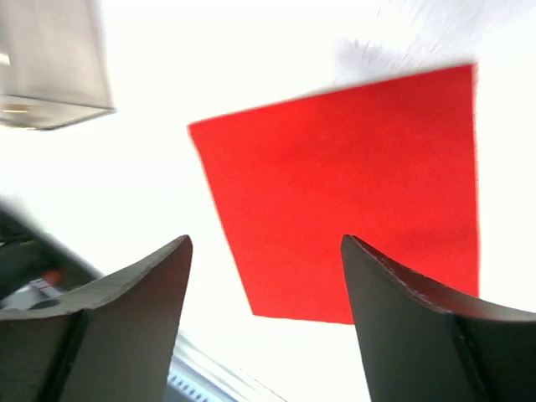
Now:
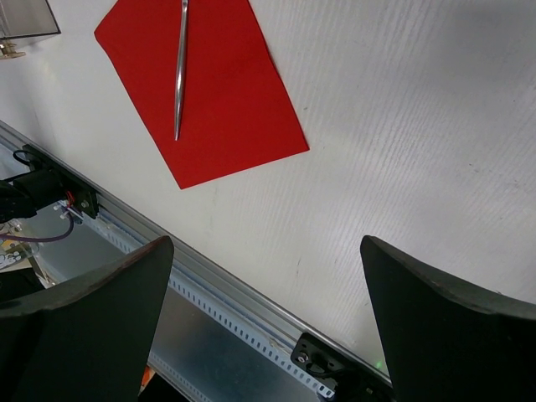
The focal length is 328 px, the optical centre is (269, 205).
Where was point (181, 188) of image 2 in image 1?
[254, 313]
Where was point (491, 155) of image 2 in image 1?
out of view
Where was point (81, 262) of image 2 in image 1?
hidden
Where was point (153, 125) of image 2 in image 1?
[242, 245]
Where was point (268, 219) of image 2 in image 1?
hidden
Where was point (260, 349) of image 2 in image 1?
out of view
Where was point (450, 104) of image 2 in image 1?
out of view
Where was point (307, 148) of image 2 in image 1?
hidden
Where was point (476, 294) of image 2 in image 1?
on the gripper
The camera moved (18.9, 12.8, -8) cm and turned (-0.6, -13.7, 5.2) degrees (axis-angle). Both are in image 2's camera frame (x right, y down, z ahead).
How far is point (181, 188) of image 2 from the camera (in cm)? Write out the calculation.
Match in image 1: (254, 313)
Lens distortion: small
With the camera's turn undone = (254, 313) rotated by (0.6, 13.7, -5.2) degrees = (343, 309)
Parallax in x = 343 - 181 = 162 px
Pixels from centre = 343 - 269 = 74 px
Depth = (focal length * move right - pixels from centre * move ahead) / parallax = (328 * 18.9 - 74 * (-8)) / 162 = (6199.2 - (-592)) / 162 = 6791.2 / 162 = 41.9 cm
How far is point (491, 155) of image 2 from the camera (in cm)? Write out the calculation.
Match in image 1: out of view, so can't triangulate
Depth by eye ≈ 21.4 cm
